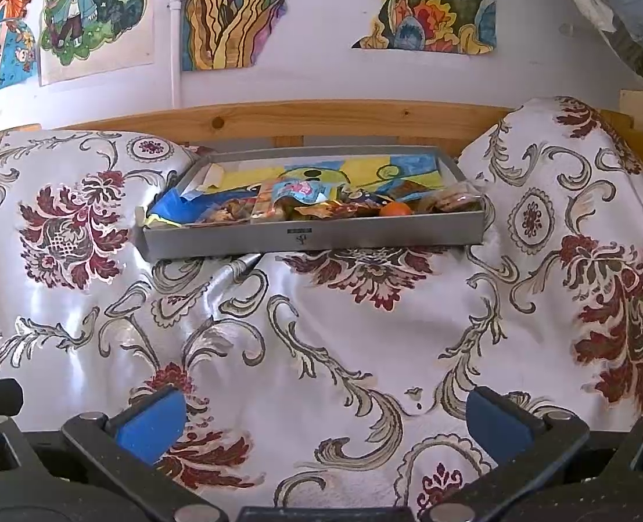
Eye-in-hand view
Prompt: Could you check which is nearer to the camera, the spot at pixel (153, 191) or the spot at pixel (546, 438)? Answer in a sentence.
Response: Of the spot at pixel (153, 191) and the spot at pixel (546, 438), the one in front from the camera's view is the spot at pixel (546, 438).

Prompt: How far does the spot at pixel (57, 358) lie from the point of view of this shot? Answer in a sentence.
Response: The spot at pixel (57, 358) has a depth from the camera of 12.6 inches.

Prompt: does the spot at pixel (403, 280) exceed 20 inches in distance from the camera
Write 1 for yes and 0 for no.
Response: 0

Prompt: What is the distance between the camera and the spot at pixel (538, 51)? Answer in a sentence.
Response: In camera coordinates, the spot at pixel (538, 51) has a depth of 24.1 inches.

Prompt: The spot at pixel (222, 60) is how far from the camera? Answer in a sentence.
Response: The spot at pixel (222, 60) appears at a camera distance of 26.0 inches.

